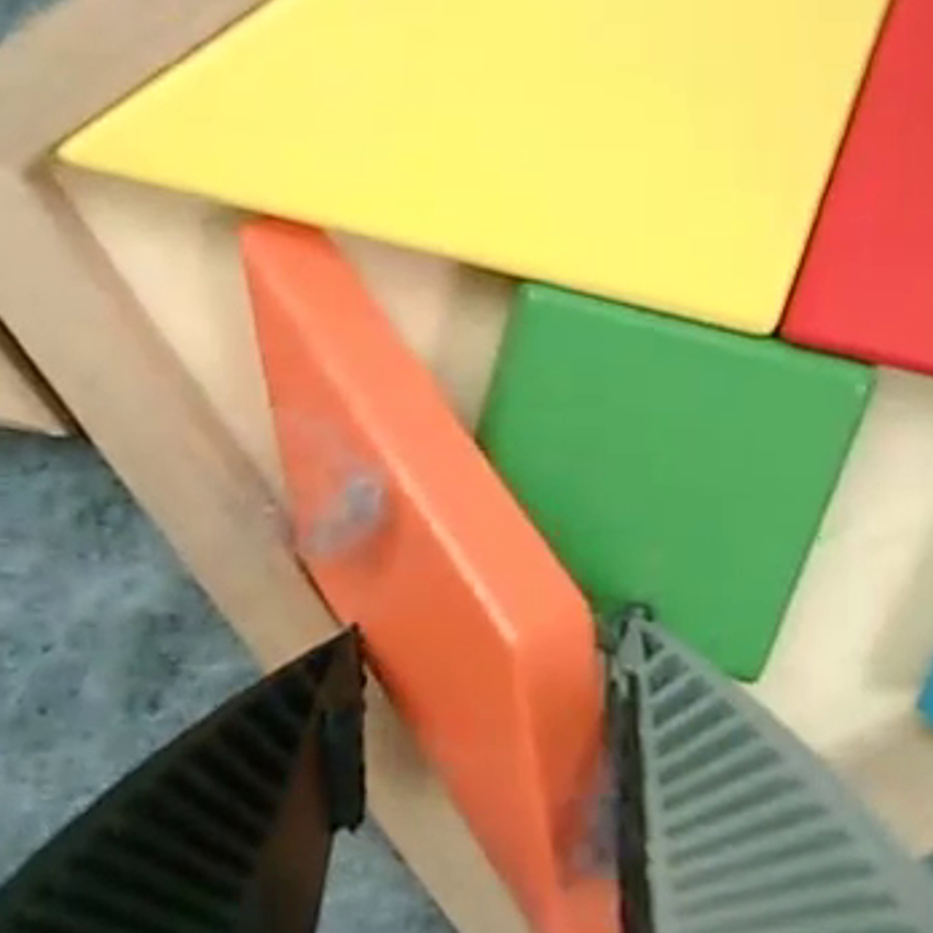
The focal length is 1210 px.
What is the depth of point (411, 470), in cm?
10.5
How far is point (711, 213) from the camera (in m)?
0.107
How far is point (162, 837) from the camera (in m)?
0.097
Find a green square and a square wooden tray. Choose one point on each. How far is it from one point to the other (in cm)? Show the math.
Green square: pixel (674, 454), depth ≈ 11.5 cm
Square wooden tray: pixel (4, 199), depth ≈ 11.0 cm
Offset in the image plane ≈ 6.6 cm
Depth offset = 11.5 - 11.0 = 0.5 cm
Straight-line distance = sqrt(offset in the image plane^2 + depth offset^2) = sqrt(6.6^2 + 0.5^2) = 6.6 cm
